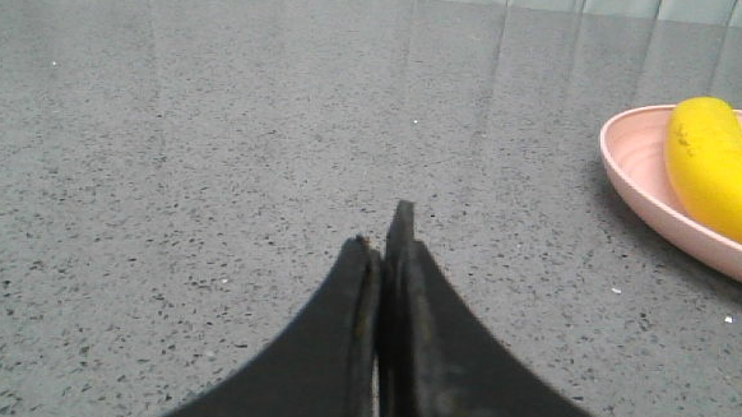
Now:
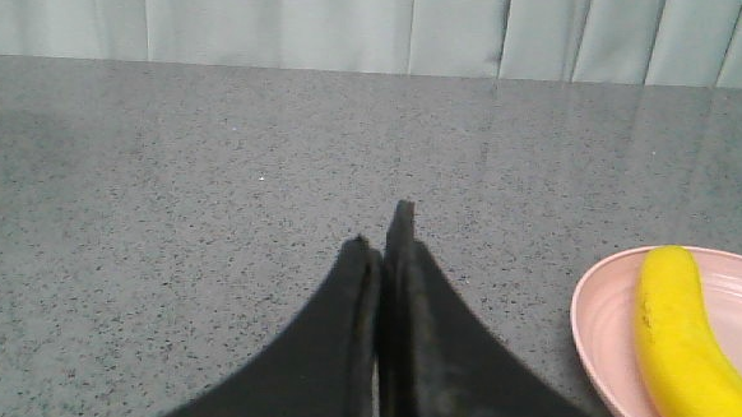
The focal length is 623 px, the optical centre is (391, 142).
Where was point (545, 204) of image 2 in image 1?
[561, 87]
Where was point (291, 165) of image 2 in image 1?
[293, 46]
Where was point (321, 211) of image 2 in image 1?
[326, 77]
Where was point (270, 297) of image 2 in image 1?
[272, 130]
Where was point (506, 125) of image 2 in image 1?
[517, 35]
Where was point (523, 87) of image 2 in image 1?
[533, 13]
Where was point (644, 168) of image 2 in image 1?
[662, 71]
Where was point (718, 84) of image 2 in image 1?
[731, 23]
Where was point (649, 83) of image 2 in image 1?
[661, 18]
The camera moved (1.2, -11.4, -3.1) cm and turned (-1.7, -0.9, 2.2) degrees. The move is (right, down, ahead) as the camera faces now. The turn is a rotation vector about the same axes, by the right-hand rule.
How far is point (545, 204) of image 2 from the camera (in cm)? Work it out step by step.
In image 1: (561, 87)
Lens distortion: small
With the camera's turn undone = (561, 87) rotated by (1.7, 0.9, -2.2) degrees = (570, 61)
Disparity in y = 61 - 204 = -143 px
Pixels from centre = 61 - 142 = -81 px
Depth = (focal length * move down - pixels from centre * move ahead) / disparity = (623 * (-11.4) - (-81) * (-3.1)) / (-143) = (-7102.2 - 251.1) / (-143) = -7353.3 / (-143) = 51.4 cm
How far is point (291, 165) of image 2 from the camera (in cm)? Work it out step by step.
In image 1: (293, 46)
Lens distortion: small
With the camera's turn undone = (293, 46) rotated by (1.7, 0.9, -2.2) degrees = (299, 31)
Disparity in y = 31 - 165 = -134 px
Pixels from centre = 31 - 142 = -111 px
Depth = (focal length * move down - pixels from centre * move ahead) / disparity = (623 * (-11.4) - (-111) * (-3.1)) / (-134) = (-7102.2 - 344.1) / (-134) = -7446.3 / (-134) = 55.6 cm
